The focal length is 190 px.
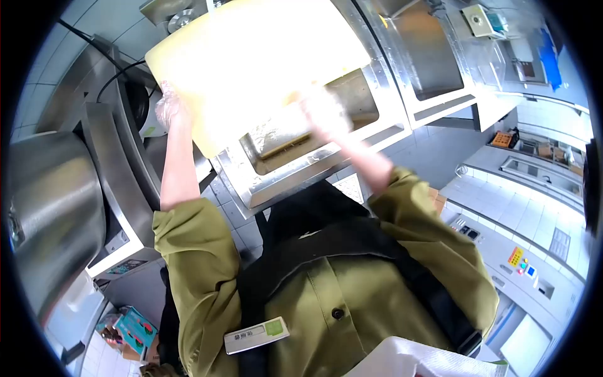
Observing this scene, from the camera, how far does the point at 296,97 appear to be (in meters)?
0.35

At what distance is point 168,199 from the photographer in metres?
0.23

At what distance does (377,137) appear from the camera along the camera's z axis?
0.45 m

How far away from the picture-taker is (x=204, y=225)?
0.24m

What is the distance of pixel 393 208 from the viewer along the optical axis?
11.55 inches

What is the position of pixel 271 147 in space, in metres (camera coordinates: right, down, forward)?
(-0.119, -0.155, 0.698)

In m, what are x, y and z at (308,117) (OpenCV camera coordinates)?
(0.007, -0.134, 0.344)

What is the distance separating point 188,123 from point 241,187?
0.616 ft

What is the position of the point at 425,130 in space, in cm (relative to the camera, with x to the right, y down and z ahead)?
(106.7, -51.5, 140.9)

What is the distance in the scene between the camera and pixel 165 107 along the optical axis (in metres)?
0.27

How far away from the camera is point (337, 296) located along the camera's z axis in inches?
7.35

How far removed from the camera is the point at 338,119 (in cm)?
34.9

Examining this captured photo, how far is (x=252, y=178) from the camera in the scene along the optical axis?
43.4 centimetres
